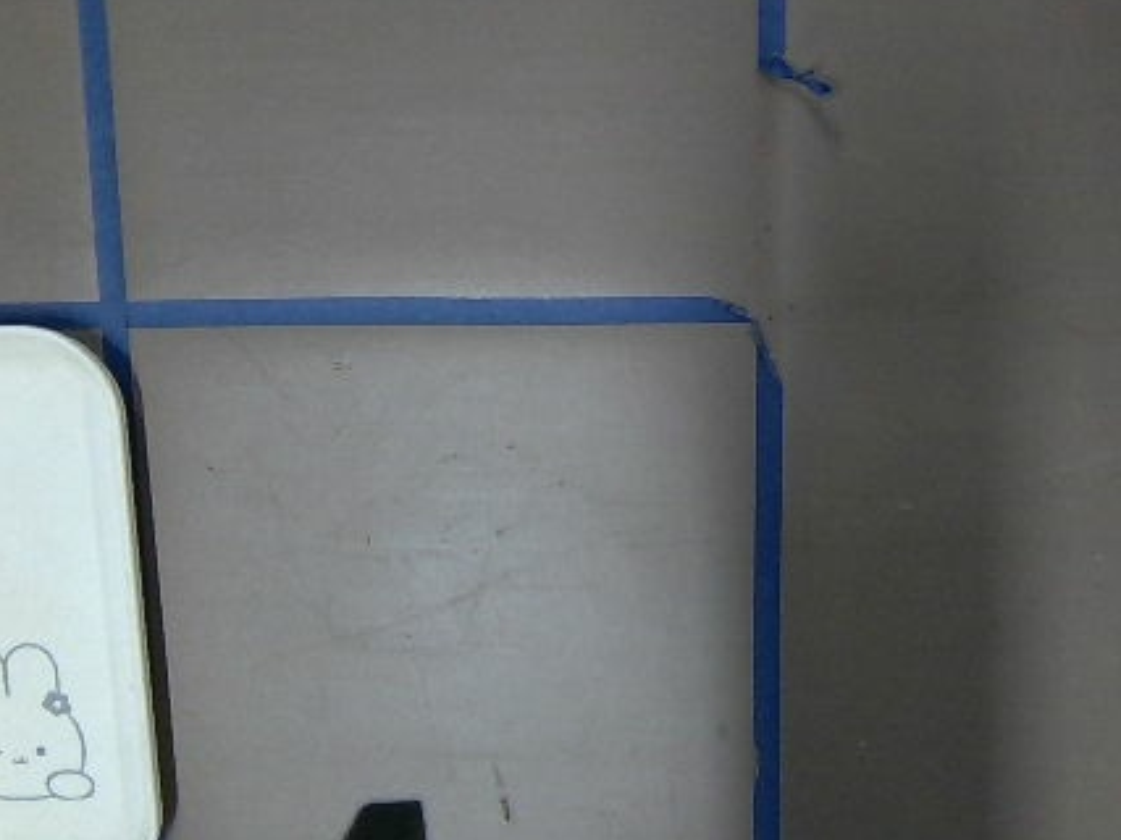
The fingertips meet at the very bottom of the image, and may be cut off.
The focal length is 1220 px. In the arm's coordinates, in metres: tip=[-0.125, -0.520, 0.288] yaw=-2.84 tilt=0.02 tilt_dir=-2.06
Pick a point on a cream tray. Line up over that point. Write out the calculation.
Cream tray: pixel (3, 515)
Where the gripper would land: (746, 460)
Gap right in the picture ≈ -0.279 m
Gap up in the picture ≈ -0.016 m
Picture right, in the arm's axes = (cos(yaw), sin(yaw)) = (cos(-2.84), sin(-2.84)) = (-0.955, -0.297)
Picture up, in the arm's axes = (-sin(yaw), cos(yaw)) = (0.297, -0.955)
Move = gap right · picture right + gap up · picture up = -0.279 · (-0.955, -0.297) + (-0.016) · (0.297, -0.955) = (0.262, 0.098) m
New position = tip + move = (-0.125, -0.520) + (0.262, 0.098) = (0.137, -0.422) m
Distance to move = √(0.262² + 0.098²) = 0.280 m
Lined up before moving (within 0.02 m)? 0.280 ≥ 0.02, so no
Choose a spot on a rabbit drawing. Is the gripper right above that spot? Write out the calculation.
Rabbit drawing: pixel (9, 720)
Where the gripper would land: (746, 460)
Gap right in the picture ≈ -0.286 m
Gap up in the picture ≈ -0.097 m
Picture right, in the arm's axes = (cos(yaw), sin(yaw)) = (cos(-2.84), sin(-2.84)) = (-0.955, -0.297)
Picture up, in the arm's axes = (-sin(yaw), cos(yaw)) = (0.297, -0.955)
Move = gap right · picture right + gap up · picture up = -0.286 · (-0.955, -0.297) + (-0.097) · (0.297, -0.955) = (0.244, 0.178) m
New position = tip + move = (-0.125, -0.520) + (0.244, 0.178) = (0.119, -0.342) m
Distance to move = √(0.244² + 0.178²) = 0.302 m
Lined up (within 0.02 m)? 0.302 ≥ 0.02, so no
